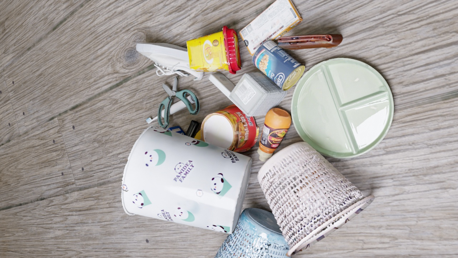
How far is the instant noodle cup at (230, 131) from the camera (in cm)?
89.0
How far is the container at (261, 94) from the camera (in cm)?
82.1
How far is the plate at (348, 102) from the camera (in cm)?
76.0
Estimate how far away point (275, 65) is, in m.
0.765
